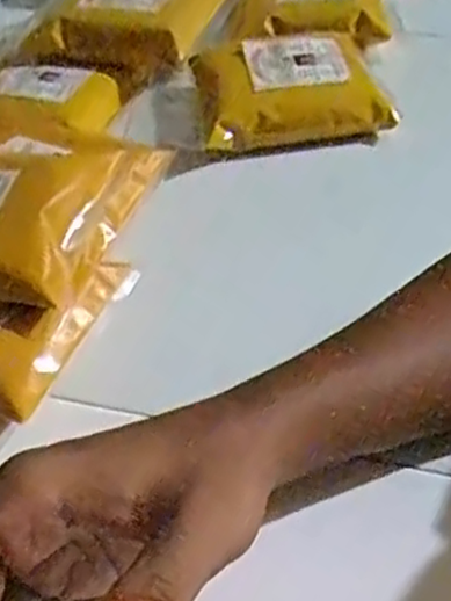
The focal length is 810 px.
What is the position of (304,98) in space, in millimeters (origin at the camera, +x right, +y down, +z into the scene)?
(50, -125, 521)

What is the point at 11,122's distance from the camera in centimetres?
53.6

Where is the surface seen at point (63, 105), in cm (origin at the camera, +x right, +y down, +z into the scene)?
(-10.2, -12.1, 53.3)

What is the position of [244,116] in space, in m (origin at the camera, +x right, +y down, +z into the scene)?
(0.012, -0.112, 0.515)

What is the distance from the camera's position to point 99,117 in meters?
0.533

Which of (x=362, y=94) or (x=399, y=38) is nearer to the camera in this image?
(x=362, y=94)

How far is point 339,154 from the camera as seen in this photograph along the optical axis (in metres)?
0.534

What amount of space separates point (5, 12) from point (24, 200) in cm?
36.2

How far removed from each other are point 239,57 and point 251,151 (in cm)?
7.2

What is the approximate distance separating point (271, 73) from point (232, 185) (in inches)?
2.93

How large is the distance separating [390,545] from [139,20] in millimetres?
366

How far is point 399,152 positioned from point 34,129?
0.236m

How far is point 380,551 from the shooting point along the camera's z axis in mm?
459

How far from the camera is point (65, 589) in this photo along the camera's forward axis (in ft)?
0.888

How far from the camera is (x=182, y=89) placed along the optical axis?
0.557 metres

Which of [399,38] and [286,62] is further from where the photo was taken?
[399,38]

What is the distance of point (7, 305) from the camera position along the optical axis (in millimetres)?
386

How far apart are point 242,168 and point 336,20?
13.7cm

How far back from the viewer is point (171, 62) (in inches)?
21.79

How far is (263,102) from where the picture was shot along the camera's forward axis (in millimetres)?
522
